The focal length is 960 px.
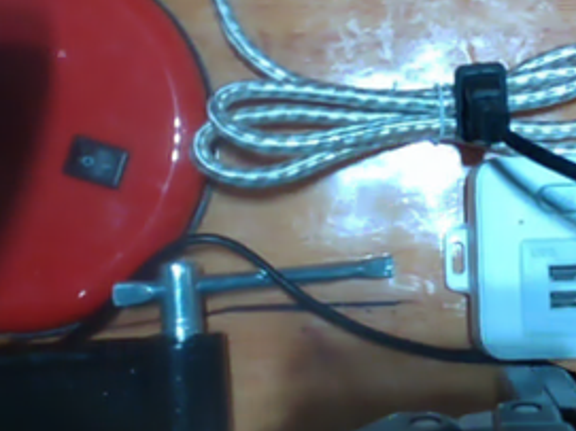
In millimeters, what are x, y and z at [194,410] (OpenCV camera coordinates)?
(-31, 66, 334)

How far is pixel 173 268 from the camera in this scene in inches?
13.15

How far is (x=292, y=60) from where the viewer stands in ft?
1.194

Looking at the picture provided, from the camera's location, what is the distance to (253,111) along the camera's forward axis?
34.6cm

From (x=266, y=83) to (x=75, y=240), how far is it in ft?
0.283

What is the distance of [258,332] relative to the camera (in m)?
0.362

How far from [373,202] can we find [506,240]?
56mm

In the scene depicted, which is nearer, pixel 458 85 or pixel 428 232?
pixel 458 85

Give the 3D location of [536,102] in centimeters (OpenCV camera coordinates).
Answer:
(8.9, -4.0, 33.6)

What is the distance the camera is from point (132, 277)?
341 millimetres

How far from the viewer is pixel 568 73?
1.106 feet

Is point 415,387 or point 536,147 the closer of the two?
point 536,147

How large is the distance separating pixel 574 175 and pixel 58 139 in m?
0.179

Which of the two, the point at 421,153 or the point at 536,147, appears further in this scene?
the point at 421,153

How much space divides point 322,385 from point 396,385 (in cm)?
2.8

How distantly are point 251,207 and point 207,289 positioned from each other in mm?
39

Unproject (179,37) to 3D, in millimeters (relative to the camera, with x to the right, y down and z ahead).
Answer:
(-39, -65, 352)

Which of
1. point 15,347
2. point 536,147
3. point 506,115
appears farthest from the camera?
point 15,347

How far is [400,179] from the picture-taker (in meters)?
0.358

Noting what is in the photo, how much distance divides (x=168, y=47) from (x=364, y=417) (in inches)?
6.01

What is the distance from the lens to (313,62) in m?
0.363

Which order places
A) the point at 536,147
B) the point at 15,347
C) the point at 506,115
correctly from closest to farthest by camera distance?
1. the point at 536,147
2. the point at 506,115
3. the point at 15,347

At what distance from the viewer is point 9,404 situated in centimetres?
33.7
